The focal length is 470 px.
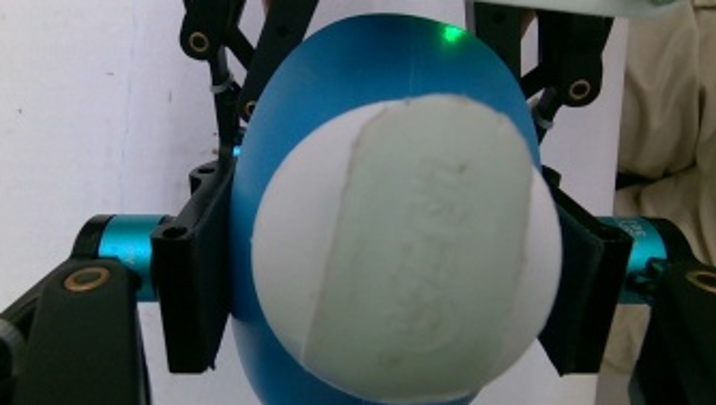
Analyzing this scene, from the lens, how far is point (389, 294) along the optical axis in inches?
2.45

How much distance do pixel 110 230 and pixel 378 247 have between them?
51mm

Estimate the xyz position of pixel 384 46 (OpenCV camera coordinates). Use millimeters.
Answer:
(4, -26, 78)

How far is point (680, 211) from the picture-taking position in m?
0.455

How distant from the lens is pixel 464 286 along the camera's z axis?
0.206ft

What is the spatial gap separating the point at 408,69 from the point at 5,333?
0.071 meters

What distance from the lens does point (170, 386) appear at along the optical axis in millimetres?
283

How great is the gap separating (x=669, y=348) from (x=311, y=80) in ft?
0.217

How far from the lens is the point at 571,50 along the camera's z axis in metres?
0.128

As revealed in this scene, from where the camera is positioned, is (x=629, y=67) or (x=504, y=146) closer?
(x=504, y=146)

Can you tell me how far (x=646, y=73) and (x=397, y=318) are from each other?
432 millimetres

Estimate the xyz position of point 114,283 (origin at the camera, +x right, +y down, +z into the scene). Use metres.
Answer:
(-0.036, 0.012, 0.067)

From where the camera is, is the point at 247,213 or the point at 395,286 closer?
the point at 395,286

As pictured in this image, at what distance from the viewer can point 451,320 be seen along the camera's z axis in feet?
0.209

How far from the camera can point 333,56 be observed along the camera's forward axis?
0.079 metres

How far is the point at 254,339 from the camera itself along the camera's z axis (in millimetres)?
88

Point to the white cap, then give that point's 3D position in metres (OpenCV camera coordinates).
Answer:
(410, 253), at (0.007, 0.007, 0.061)

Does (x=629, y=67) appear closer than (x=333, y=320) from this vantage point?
No
